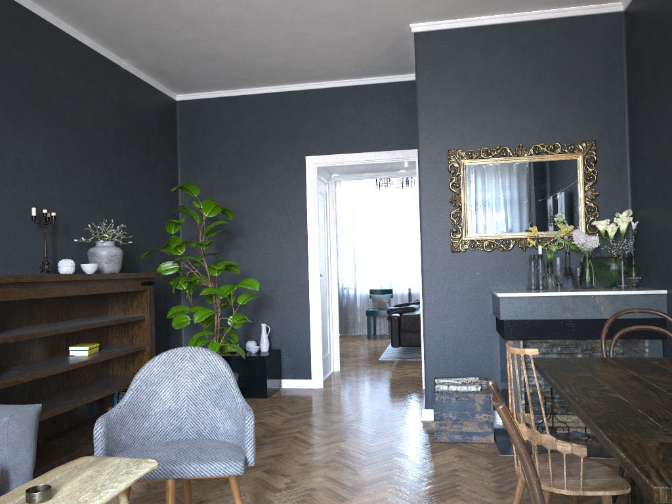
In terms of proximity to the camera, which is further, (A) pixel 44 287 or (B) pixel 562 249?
(B) pixel 562 249

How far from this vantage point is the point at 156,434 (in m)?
2.60

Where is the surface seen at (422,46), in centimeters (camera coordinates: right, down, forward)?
(66, -164, 443)

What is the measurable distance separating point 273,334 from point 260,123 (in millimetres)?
2120

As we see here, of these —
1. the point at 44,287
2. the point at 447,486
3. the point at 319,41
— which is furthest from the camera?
the point at 319,41

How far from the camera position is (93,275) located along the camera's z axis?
3.72 metres

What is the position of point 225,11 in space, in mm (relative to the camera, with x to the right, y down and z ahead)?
(-782, -1767, 4116)

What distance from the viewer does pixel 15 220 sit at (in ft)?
12.2

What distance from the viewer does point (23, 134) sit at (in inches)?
150

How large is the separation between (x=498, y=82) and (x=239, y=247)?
294cm

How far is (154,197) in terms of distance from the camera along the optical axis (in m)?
5.50

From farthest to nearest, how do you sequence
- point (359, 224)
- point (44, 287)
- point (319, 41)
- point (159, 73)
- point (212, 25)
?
1. point (359, 224)
2. point (159, 73)
3. point (319, 41)
4. point (212, 25)
5. point (44, 287)

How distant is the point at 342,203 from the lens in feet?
34.0

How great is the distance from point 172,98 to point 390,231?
5103 millimetres

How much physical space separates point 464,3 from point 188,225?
3401 mm

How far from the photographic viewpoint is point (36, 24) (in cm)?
395

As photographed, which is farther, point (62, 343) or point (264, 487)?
point (62, 343)

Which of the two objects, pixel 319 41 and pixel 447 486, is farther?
pixel 319 41

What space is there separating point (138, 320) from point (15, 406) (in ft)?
6.72

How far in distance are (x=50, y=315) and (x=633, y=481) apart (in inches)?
140

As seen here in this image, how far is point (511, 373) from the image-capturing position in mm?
2170

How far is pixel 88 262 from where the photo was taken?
4.45 meters

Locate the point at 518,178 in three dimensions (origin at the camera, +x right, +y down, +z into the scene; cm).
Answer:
(134, -61, 428)
